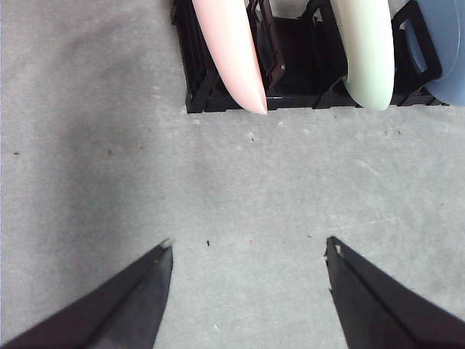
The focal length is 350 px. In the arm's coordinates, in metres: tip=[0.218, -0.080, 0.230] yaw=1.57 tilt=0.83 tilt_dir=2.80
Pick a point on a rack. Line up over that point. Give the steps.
Rack: at (294, 58)
Going straight down, the gripper lands at: (169, 291)
Gap right in the image ≈ 0.122 m
Gap up in the image ≈ 0.265 m
Image right, in the arm's axes = (cos(yaw), sin(yaw)) = (cos(1.57), sin(1.57)) = (0.001, 1.000)
Image up, in the arm's axes = (-sin(yaw), cos(yaw)) = (-1.000, 0.001)
Move = gap right * image right + gap up * image up = 0.122 * (0.001, 1.000) + 0.265 * (-1.000, 0.001) = (-0.265, 0.122) m
New position = tip + move = (0.218, -0.080) + (-0.265, 0.122) = (-0.047, 0.042) m
Distance to move = sqrt((-0.265)^2 + 0.122^2) = 0.292 m
Lined up already (within 0.02 m)? 0.292 >= 0.02, so no
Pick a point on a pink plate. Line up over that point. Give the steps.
Pink plate: at (225, 43)
Going straight down, the gripper lands at: (169, 291)
Gap right in the image ≈ 0.008 m
Gap up in the image ≈ 0.162 m
Image right, in the arm's axes = (cos(yaw), sin(yaw)) = (cos(1.57), sin(1.57)) = (0.001, 1.000)
Image up, in the arm's axes = (-sin(yaw), cos(yaw)) = (-1.000, 0.001)
Move = gap right * image right + gap up * image up = 0.008 * (0.001, 1.000) + 0.162 * (-1.000, 0.001) = (-0.162, 0.008) m
New position = tip + move = (0.218, -0.080) + (-0.162, 0.008) = (0.056, -0.072) m
Distance to move = sqrt((-0.162)^2 + 0.008^2) = 0.162 m
Lined up already (within 0.02 m)? 0.162 >= 0.02, so no
